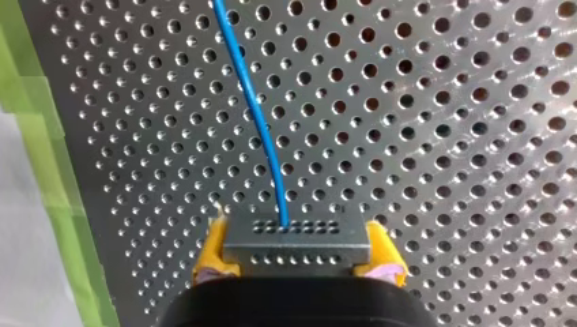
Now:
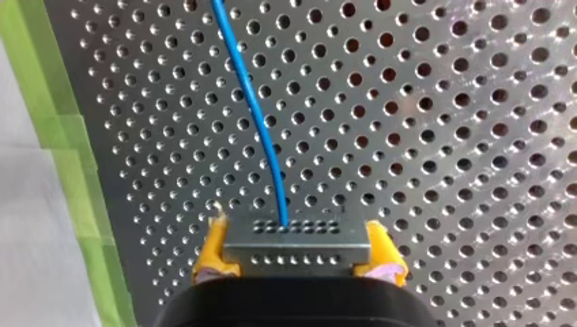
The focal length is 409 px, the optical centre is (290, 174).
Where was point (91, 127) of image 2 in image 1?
[57, 90]
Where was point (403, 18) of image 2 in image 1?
out of view
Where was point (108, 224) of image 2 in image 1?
[77, 193]
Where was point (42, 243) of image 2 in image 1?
[10, 214]
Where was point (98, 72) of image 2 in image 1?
[62, 31]
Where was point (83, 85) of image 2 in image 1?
[47, 44]
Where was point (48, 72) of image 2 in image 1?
[9, 31]
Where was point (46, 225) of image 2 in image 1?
[14, 195]
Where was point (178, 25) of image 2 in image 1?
out of view
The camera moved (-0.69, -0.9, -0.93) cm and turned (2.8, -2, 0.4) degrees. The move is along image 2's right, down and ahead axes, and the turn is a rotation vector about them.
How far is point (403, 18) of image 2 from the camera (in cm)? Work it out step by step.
In image 1: out of view, so can't triangulate
Depth by eye ≈ 23.9 cm
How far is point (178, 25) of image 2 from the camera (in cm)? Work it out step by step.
In image 1: out of view, so can't triangulate
Depth by eye ≈ 27.4 cm
